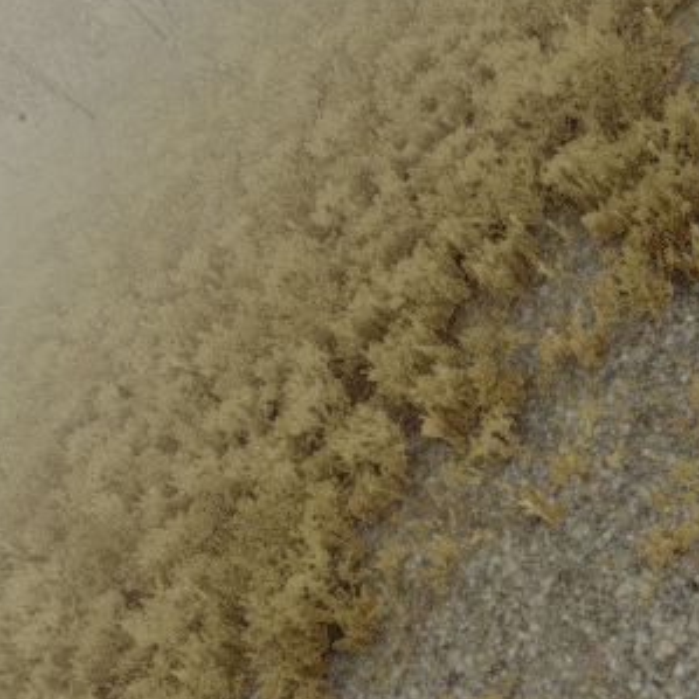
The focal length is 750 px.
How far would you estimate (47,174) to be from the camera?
19.2 meters

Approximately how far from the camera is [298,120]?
9611 mm

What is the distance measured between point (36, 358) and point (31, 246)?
5275 millimetres

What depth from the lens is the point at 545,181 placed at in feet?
18.4

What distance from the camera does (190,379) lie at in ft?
26.1

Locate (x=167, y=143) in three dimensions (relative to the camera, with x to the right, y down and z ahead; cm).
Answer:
(-329, -376, 1377)

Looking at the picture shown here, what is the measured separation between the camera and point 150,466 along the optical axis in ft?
24.6

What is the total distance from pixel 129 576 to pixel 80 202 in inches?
430

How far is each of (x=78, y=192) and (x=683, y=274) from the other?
46.7 ft

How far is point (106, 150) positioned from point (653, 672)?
49.8ft

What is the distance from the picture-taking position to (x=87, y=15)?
17785mm

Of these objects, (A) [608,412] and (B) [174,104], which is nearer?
(A) [608,412]

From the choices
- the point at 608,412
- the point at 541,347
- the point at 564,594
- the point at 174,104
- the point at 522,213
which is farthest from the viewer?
the point at 174,104

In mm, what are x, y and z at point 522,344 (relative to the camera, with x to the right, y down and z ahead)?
(1221, -39, 5189)

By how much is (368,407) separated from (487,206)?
73.1 inches

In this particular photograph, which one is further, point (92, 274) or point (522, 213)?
point (92, 274)

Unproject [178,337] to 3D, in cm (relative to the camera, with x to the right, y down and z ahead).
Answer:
(-196, -15, 880)

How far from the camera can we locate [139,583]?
668 centimetres

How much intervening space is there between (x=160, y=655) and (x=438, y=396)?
304 cm

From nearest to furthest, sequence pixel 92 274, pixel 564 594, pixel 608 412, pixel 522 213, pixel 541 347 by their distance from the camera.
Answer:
pixel 564 594 → pixel 608 412 → pixel 541 347 → pixel 522 213 → pixel 92 274

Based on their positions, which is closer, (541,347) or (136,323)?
(541,347)

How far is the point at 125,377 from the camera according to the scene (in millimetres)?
9400

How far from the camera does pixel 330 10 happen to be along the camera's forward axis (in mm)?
10870
